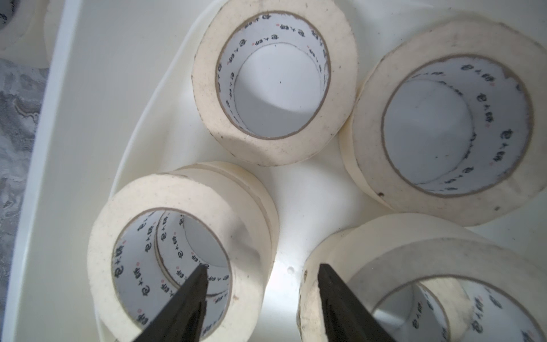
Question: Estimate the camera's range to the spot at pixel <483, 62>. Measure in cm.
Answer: 11.8

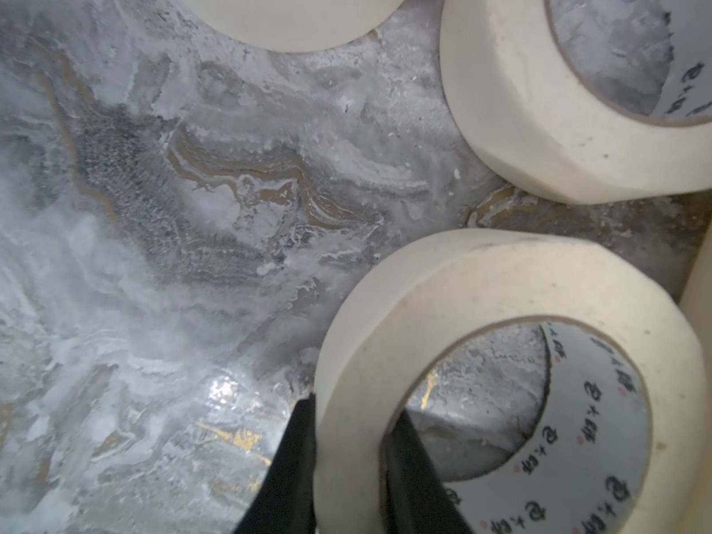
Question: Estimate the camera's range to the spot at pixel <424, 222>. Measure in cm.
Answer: 12.0

